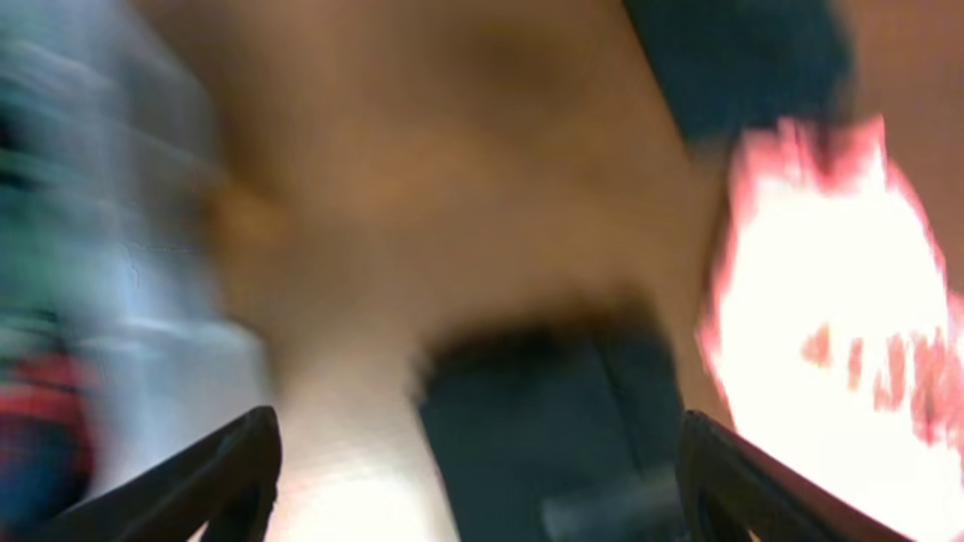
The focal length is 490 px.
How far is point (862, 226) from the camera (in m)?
0.27
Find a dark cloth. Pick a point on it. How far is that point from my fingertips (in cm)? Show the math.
Where the fingertips would meet: pixel (476, 448), depth ≈ 9.5 cm
Dark cloth: pixel (550, 411), depth ≈ 25.5 cm
Ahead = object depth − fingertip depth = 25.5 − 9.5 = 16.0 cm
Right of the fingertips ≈ 3.8 cm
Down from the fingertips ≈ 4.0 cm
Straight-line distance = √(ahead² + right² + down²) = √(16.0² + 3.8² + 4.0²) = 16.9 cm
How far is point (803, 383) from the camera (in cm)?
27.5
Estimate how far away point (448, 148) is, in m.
0.30
